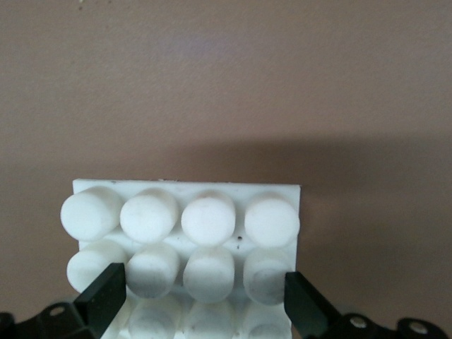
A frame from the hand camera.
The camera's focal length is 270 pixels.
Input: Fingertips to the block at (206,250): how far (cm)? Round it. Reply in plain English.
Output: Estimated at 4 cm.
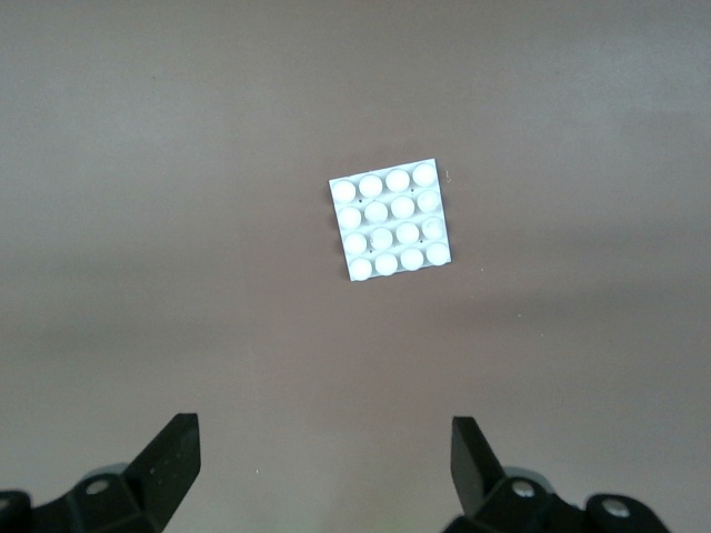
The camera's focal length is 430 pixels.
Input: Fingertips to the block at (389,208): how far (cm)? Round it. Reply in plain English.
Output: Estimated at 38 cm.
